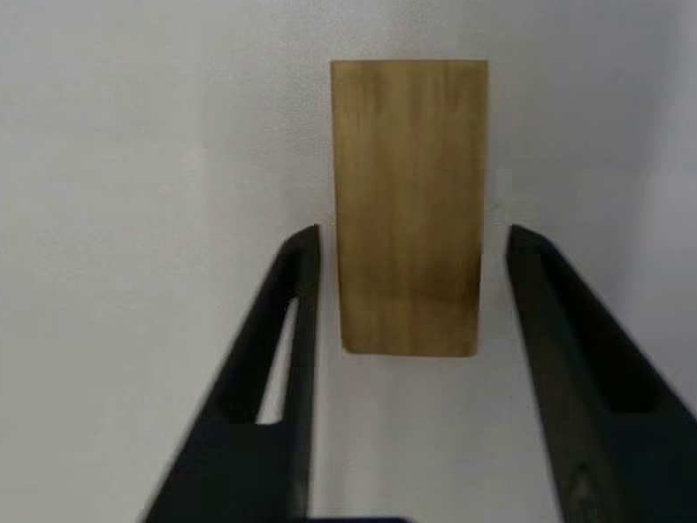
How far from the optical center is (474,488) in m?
0.156

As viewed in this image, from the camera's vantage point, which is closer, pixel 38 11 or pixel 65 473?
pixel 38 11

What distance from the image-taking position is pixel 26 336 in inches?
6.13

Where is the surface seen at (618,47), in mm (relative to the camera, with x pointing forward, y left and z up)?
(118, -57, 45)

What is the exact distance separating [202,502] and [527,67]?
0.105 m

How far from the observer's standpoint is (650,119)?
12.2 cm

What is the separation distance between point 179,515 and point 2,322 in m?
0.117

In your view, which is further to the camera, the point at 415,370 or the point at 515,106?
the point at 415,370

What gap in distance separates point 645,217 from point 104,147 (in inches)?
5.00

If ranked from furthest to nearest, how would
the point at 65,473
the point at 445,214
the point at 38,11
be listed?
the point at 65,473, the point at 38,11, the point at 445,214

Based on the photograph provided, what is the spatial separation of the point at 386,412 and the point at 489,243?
5.3 cm

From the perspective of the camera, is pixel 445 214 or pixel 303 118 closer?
pixel 445 214

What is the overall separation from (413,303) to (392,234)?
15mm

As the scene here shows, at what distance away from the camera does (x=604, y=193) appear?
12.8 centimetres

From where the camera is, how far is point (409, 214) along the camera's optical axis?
10.8 centimetres

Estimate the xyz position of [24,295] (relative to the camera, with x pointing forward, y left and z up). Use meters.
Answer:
(0.152, 0.084, -0.009)

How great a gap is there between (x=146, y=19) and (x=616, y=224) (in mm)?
115

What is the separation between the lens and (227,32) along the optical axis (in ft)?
0.414

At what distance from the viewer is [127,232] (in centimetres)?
14.3

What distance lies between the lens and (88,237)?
5.70 inches

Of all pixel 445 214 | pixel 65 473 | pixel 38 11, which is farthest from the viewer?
pixel 65 473

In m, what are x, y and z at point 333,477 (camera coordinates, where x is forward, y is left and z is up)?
(0.160, 0.004, -0.061)

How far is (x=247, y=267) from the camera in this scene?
14.3 cm
